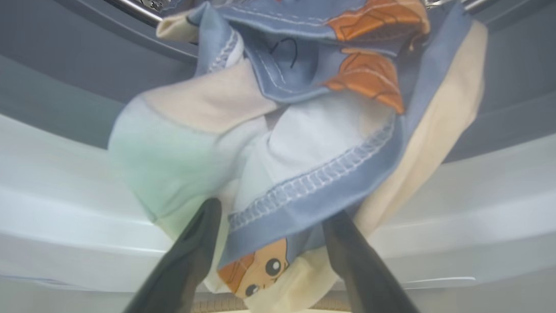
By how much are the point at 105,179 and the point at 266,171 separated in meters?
0.088

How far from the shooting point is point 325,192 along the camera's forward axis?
74mm

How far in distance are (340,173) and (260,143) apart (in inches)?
1.02

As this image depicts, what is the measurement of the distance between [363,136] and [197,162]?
0.050 m

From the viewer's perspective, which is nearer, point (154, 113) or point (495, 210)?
point (154, 113)

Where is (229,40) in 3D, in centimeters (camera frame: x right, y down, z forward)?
(-1.7, -3.9, 8.4)

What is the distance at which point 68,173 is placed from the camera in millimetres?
109

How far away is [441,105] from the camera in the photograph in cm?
8.4

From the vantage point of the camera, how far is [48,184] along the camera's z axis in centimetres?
11.6

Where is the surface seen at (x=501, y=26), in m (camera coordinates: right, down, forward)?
(0.107, -0.063, 0.116)

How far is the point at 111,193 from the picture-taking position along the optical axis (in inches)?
5.02

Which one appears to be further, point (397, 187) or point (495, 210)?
point (495, 210)

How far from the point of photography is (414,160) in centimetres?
8.5

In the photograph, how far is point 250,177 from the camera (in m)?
0.079

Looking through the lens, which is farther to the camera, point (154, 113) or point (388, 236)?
point (388, 236)

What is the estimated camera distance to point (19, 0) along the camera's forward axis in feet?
0.304

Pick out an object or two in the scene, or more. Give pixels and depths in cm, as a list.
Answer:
- clothes (308, 134): 7.8 cm

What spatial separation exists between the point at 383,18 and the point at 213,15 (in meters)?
0.056
